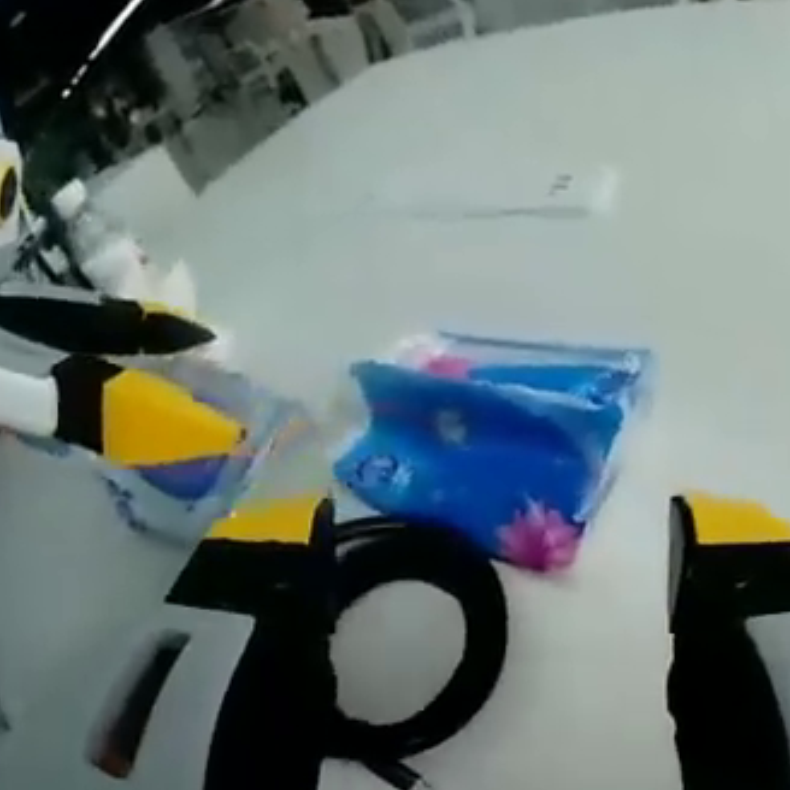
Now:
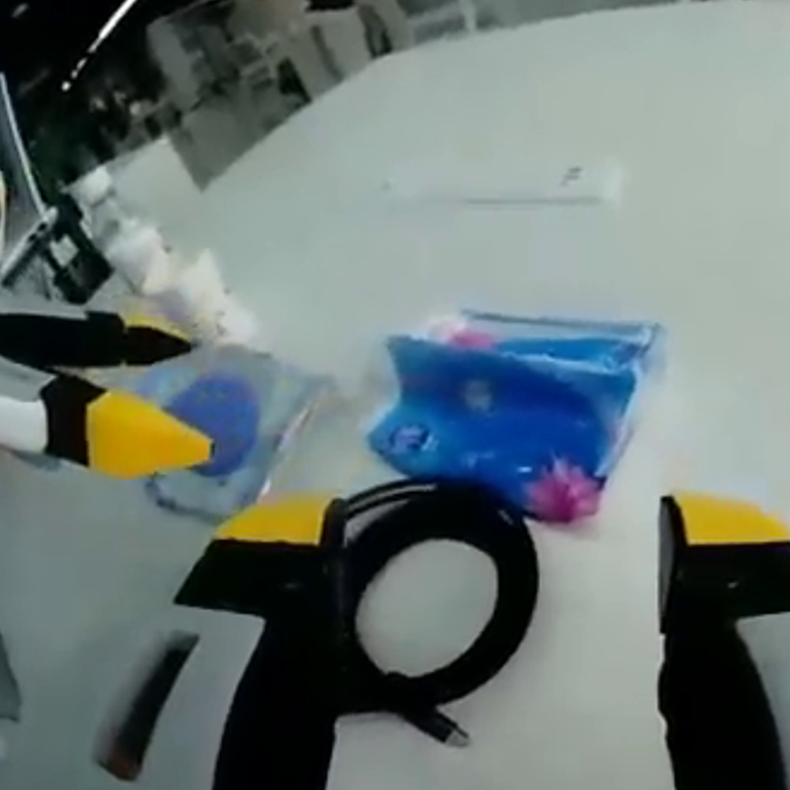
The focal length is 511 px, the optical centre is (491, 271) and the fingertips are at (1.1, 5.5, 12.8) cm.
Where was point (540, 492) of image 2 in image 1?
[513, 537]
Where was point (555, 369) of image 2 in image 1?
[531, 402]
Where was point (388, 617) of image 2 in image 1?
[355, 659]
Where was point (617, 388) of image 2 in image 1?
[601, 425]
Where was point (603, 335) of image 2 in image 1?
[588, 362]
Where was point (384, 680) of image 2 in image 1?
[349, 724]
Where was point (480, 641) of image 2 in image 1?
[447, 691]
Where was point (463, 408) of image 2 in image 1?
[436, 439]
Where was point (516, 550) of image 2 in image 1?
[485, 600]
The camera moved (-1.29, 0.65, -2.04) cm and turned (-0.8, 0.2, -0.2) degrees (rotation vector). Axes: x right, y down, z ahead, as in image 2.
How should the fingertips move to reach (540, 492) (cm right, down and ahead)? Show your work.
In image 1: (513, 537)
Lens distortion: too large to triangulate
Depth by eye: about 19.8 cm
Right of the camera: about 2.0 cm
Down from the camera: about 9.2 cm
Offset = (right, down, depth) - fingertips = (2.0, 9.2, 19.8) - (1.1, 5.5, 12.8) = (0.9, 3.7, 7.0) cm
Would closing now pinch that exact spot? no
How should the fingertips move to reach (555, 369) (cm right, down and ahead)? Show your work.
In image 1: (531, 402)
Lens distortion: small
Corrected for the turn = (531, 402) rotated by (0.8, -0.2, 0.2) degrees = (529, 395)
Shift in x = 529 - 555 = -26 px
Pixels from centre = 529 - 491 = 38 px
Depth = (focal length * move right - pixels from centre * move ahead) / shift = (511 * (-1.29) - 38 * (-2.04)) / (-26) = (-659.19 - (-77.52)) / (-26) = -581.67 / (-26) = 22.4 cm
Right of the camera = (x - centre x) * depth / focal length = (555 - 491) * 22.4 / 511 = 2.8 cm
Down from the camera = (y - centre y) * depth / focal length = (369 - 271) * 22.4 / 511 = 4.3 cm
Offset = (right, down, depth) - fingertips = (2.8, 4.3, 22.4) - (1.1, 5.5, 12.8) = (1.7, -1.2, 9.6) cm
Would closing now pinch that exact spot? no
